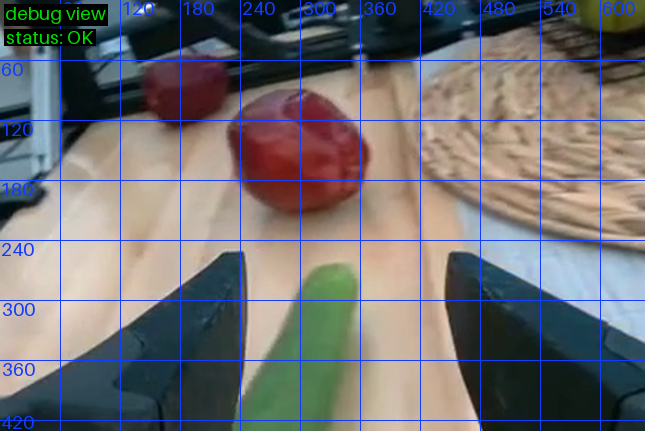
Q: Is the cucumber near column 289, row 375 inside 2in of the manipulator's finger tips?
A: No
